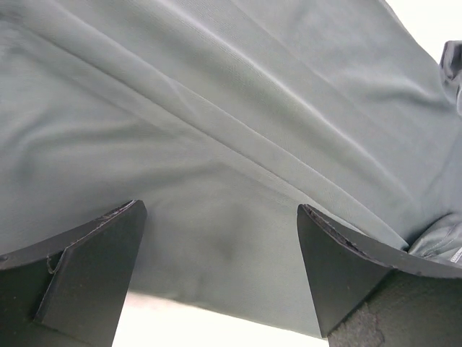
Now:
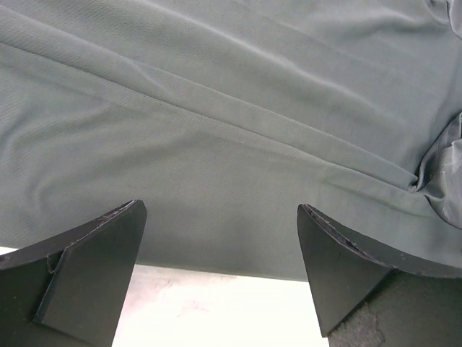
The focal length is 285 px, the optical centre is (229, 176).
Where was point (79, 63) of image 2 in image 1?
[115, 72]
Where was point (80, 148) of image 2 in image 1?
[97, 161]
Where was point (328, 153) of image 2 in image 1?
[334, 206]
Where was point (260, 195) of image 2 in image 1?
[265, 239]
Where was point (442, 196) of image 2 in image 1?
hidden
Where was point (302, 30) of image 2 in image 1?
[333, 82]
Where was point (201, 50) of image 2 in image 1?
[238, 82]
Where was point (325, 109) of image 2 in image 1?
[339, 163]
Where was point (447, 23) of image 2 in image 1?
[454, 104]
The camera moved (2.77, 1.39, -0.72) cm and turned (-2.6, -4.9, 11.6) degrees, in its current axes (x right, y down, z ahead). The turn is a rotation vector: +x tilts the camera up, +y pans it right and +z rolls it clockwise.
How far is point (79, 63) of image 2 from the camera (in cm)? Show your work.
In image 1: (115, 72)
Lens distortion: small
Corrected for the turn = (115, 72) rotated by (2.6, 4.9, -11.6) degrees = (121, 83)
Shift in x = 121 - 79 = 42 px
Pixels from centre = 121 - 229 = -108 px
Depth = (focal length · move right - pixels from centre · move ahead) / shift = (285 · 2.77 - (-108) · (-0.72)) / 42 = (789.45 - 77.76) / 42 = 711.69 / 42 = 16.9 cm
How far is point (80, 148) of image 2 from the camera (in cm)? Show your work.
In image 1: (97, 161)
Lens distortion: small
Corrected for the turn = (97, 161) rotated by (2.6, 4.9, -11.6) degrees = (124, 172)
Shift in x = 124 - 80 = 44 px
Pixels from centre = 124 - 229 = -105 px
Depth = (focal length · move right - pixels from centre · move ahead) / shift = (285 · 2.77 - (-105) · (-0.72)) / 44 = (789.45 - 75.6) / 44 = 713.85 / 44 = 16.2 cm
